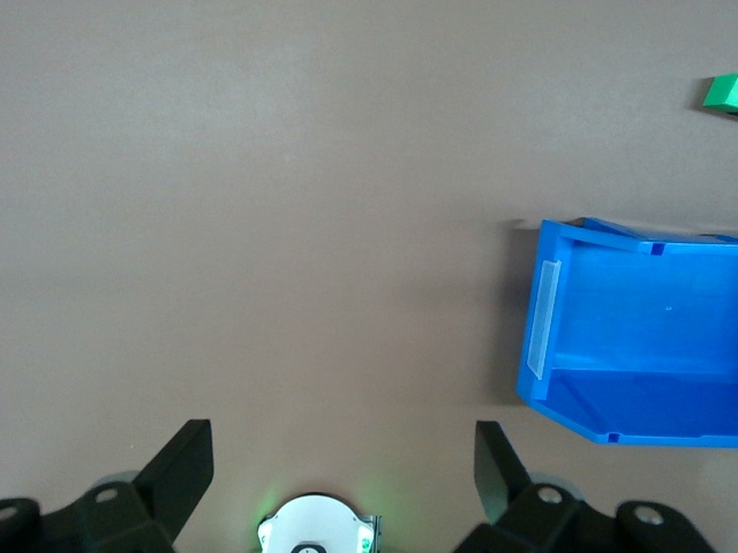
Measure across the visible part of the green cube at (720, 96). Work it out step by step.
True span: about 3.9 cm
Opposite edges: (720, 76), (720, 111)
Span in the image = 111 - 76 = 35 px
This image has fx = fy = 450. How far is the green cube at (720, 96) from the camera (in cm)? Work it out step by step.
Depth = focal length * true span / span in the image = 450 * 3.9 / 35 = 50.1 cm
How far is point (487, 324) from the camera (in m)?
0.626
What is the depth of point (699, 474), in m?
0.690
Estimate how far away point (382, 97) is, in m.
0.544
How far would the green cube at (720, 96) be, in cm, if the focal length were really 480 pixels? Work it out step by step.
Depth = focal length * true span / span in the image = 480 * 3.9 / 35 = 53.5 cm
